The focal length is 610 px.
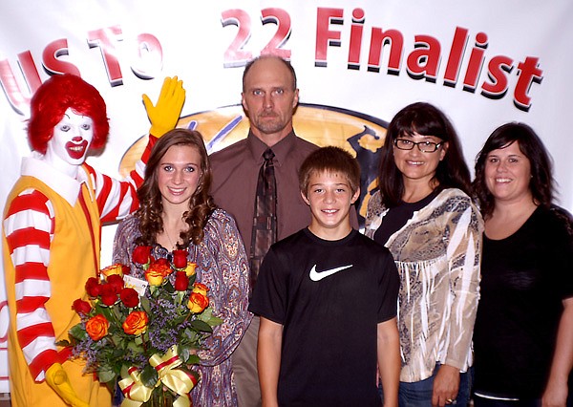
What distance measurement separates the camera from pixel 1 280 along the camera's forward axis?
3.50 m

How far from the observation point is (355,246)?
7.30 feet

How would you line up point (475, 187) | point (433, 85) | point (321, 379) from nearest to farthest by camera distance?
point (321, 379) < point (475, 187) < point (433, 85)

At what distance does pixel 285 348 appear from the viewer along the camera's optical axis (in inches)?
86.1

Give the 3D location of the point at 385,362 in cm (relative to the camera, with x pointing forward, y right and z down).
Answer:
(221, 36, 58)

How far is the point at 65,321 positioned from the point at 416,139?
1586mm

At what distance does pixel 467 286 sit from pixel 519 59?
1809 mm

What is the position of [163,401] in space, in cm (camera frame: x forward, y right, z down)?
(207, -42, 67)

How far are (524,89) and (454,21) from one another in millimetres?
570

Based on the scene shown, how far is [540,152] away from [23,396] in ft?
7.49

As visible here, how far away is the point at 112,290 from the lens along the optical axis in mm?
1926

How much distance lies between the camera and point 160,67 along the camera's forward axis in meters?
3.52

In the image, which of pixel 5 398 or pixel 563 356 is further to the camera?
pixel 5 398

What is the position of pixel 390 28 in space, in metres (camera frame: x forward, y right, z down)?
(3.51, 0.60, -1.01)

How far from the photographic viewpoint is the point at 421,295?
2342mm

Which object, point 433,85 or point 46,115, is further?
point 433,85

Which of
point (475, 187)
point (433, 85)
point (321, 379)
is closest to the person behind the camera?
point (321, 379)

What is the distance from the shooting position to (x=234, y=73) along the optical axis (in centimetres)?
355

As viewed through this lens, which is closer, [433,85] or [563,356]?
[563,356]

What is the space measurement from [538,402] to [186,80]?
96.3 inches

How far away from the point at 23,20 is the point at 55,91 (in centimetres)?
117

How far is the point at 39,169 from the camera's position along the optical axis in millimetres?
2479

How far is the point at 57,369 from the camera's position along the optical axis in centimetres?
223
